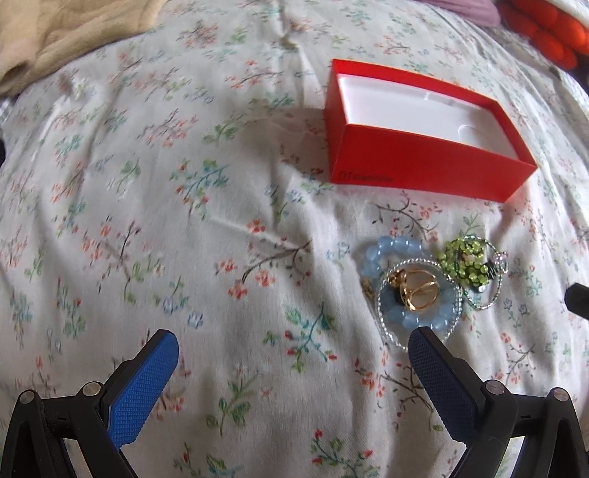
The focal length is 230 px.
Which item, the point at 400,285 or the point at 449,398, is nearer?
the point at 449,398

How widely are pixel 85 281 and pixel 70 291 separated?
0.019 metres

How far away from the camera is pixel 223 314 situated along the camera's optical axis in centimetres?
15.4

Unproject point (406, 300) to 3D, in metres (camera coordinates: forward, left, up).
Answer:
(0.163, -0.073, -0.036)

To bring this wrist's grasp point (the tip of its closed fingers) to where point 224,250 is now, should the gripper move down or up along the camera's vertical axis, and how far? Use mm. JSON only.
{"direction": "up", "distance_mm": 32}

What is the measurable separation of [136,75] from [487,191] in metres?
0.420

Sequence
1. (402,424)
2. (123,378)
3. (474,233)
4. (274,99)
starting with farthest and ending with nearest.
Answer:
(274,99)
(474,233)
(402,424)
(123,378)

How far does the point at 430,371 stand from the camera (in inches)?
3.33

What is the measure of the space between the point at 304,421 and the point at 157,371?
0.091 metres

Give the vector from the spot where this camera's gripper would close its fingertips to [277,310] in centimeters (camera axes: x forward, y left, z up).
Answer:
(2.6, 1.0, -0.3)

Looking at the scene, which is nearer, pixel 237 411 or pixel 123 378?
pixel 123 378

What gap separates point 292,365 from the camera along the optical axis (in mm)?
145

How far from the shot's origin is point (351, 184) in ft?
0.643

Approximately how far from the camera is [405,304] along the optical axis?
0.533 feet

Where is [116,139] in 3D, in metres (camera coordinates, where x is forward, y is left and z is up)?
(0.207, 0.176, 0.105)

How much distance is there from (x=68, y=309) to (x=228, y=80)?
0.260 meters

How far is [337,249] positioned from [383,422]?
0.117 m

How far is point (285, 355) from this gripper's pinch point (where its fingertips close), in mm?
33

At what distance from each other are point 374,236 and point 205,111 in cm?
18.4

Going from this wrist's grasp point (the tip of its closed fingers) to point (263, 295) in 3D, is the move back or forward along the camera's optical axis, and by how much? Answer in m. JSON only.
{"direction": "forward", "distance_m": 0.029}

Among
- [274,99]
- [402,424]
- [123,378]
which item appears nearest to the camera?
[123,378]

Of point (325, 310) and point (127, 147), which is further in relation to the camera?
point (127, 147)

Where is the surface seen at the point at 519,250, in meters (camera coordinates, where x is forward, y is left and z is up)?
(0.178, -0.203, -0.004)

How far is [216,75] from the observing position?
0.784ft

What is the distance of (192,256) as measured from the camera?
166mm

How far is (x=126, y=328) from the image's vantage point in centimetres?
14.4

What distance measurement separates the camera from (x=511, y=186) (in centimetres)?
17.6
